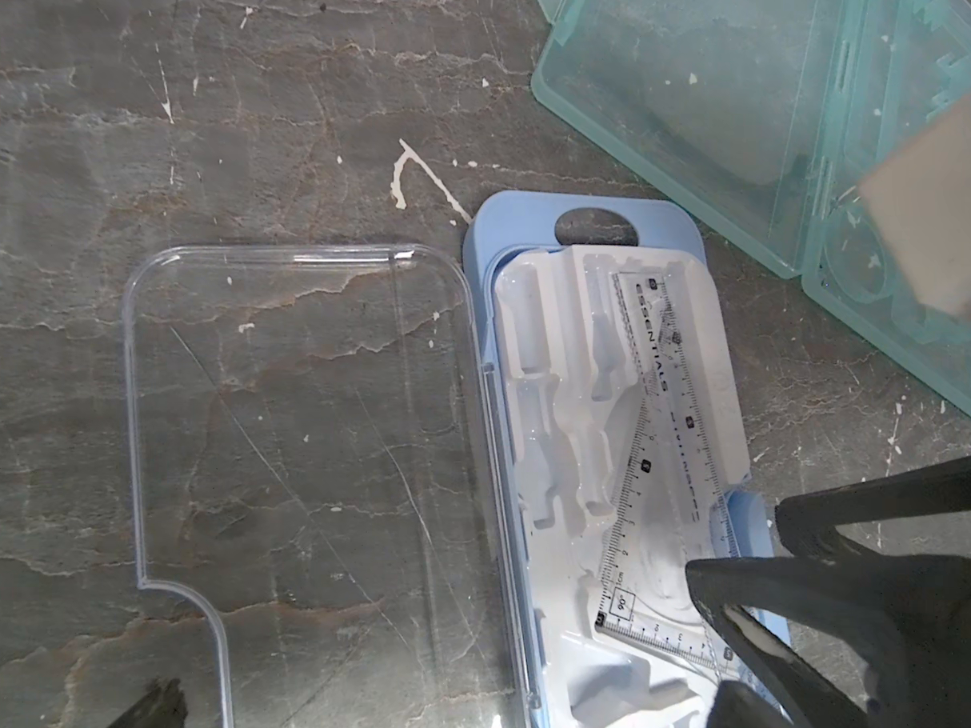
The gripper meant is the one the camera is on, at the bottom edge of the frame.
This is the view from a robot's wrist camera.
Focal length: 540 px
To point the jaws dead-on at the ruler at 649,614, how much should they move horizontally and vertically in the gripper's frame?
Right by 6.8 centimeters, down by 4.9 centimeters.
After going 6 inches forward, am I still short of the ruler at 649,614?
No.
